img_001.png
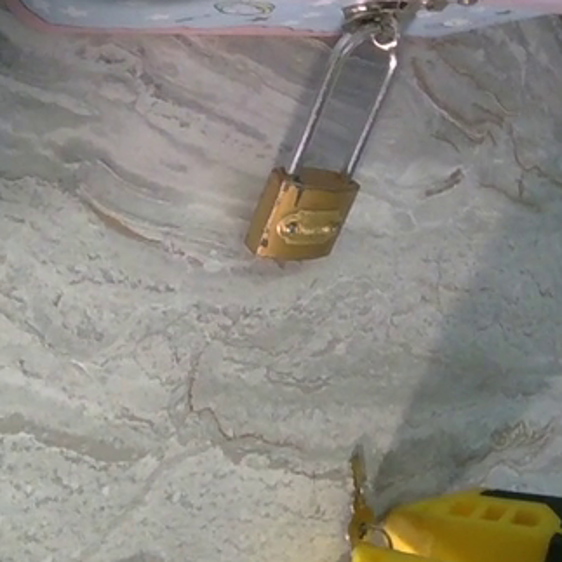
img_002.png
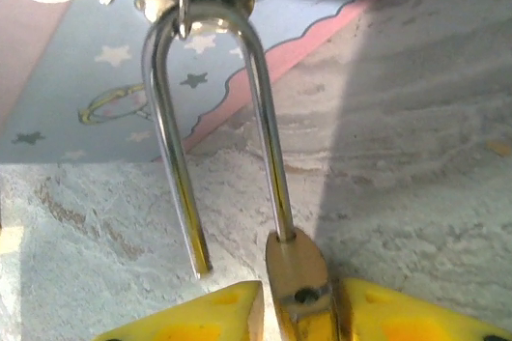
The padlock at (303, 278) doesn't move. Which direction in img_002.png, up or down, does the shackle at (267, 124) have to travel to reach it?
Down

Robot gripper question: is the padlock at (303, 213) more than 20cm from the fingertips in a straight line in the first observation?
Nope

